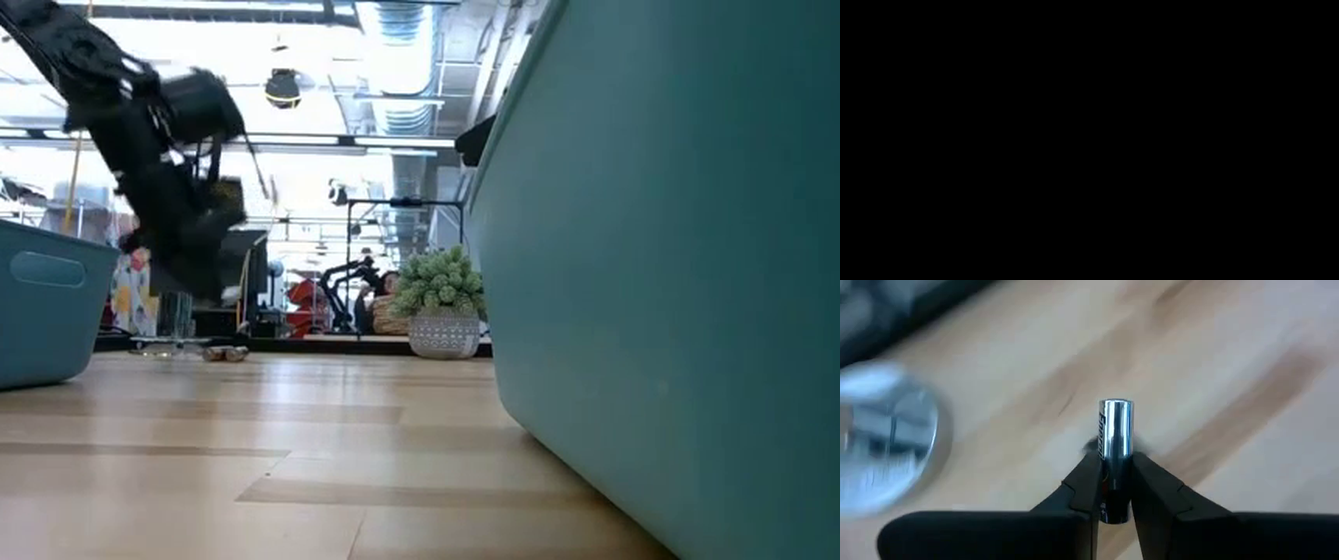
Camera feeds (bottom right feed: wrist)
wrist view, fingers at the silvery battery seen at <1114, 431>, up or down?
up
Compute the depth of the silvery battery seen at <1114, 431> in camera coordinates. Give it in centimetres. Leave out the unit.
9.7
